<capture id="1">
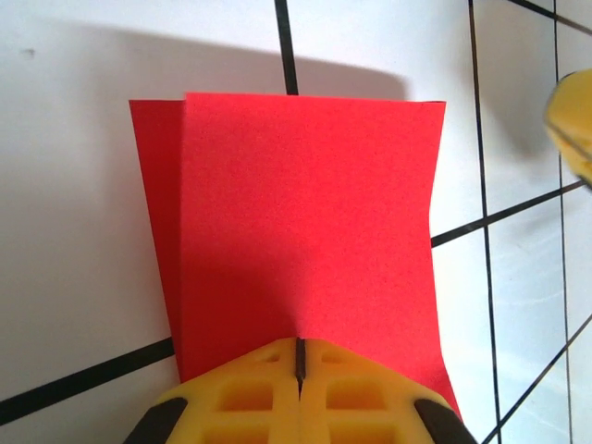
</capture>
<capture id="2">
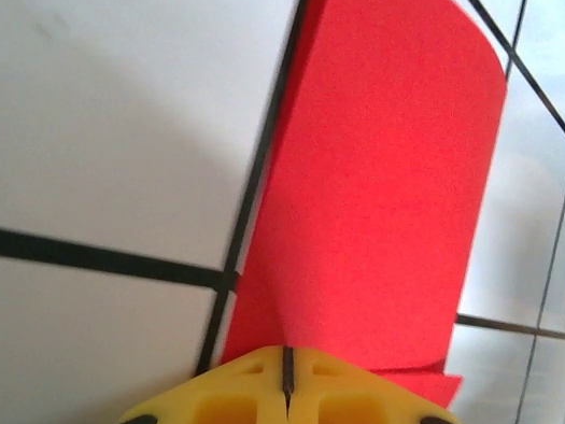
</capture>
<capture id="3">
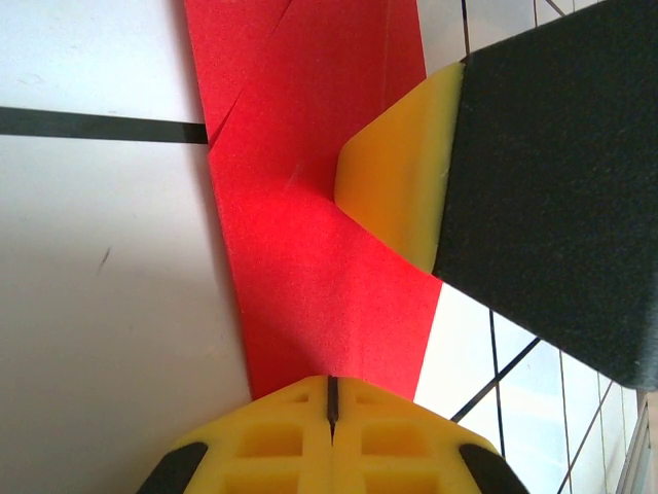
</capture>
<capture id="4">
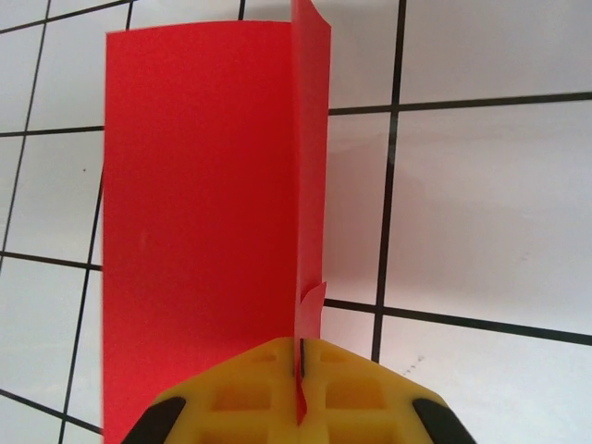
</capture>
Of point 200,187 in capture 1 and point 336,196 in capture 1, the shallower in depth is point 200,187 in capture 1.
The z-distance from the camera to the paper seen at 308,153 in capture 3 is 101 mm.
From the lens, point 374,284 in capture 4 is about 176 mm away.
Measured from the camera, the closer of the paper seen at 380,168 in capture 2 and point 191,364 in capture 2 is point 191,364 in capture 2.
